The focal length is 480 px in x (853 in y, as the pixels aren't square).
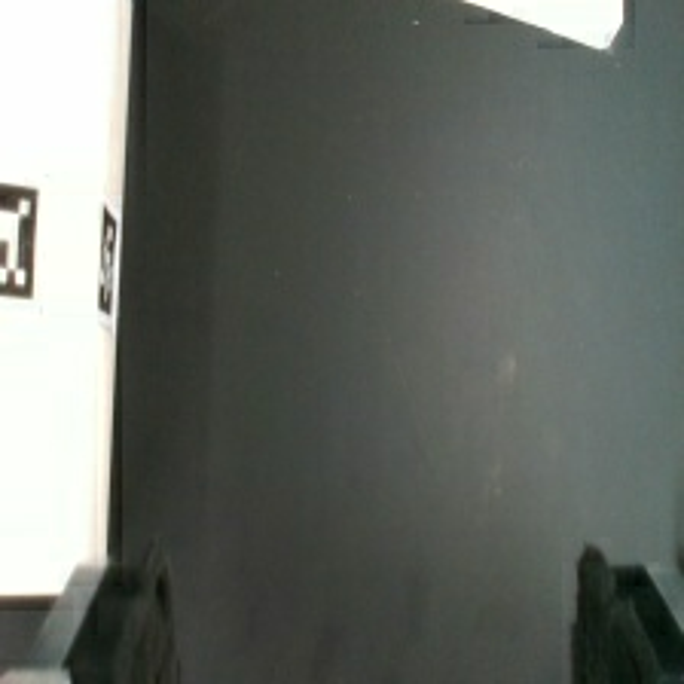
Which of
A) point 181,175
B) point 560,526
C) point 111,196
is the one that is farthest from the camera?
point 560,526

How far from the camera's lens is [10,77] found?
152mm

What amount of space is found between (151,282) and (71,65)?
50 millimetres

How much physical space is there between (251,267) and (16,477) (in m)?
0.089

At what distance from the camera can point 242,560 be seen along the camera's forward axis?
19.1 cm

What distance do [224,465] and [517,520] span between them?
0.430ft

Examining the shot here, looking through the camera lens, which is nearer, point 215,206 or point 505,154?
point 215,206

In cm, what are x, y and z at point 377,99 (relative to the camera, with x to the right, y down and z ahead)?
(1.3, -5.9, 21.3)

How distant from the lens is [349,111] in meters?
0.210

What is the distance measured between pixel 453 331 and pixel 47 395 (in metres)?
0.156

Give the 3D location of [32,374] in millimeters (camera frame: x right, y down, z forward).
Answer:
(-97, 6, 149)

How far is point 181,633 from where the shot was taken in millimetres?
185

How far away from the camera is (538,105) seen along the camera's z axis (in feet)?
0.762

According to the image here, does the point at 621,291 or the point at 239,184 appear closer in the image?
the point at 239,184

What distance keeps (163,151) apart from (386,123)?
9.3 cm

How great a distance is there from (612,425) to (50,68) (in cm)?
24.8

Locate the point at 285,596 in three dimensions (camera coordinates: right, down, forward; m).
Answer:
(-0.025, 0.059, 0.195)

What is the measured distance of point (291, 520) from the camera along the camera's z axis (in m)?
0.196

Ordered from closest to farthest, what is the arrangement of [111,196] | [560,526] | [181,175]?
[111,196]
[181,175]
[560,526]

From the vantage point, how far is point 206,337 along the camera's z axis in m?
0.191

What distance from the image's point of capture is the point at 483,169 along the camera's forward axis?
0.735ft

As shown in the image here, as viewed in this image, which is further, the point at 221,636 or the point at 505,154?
the point at 505,154

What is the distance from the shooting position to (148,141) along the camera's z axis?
0.189 meters
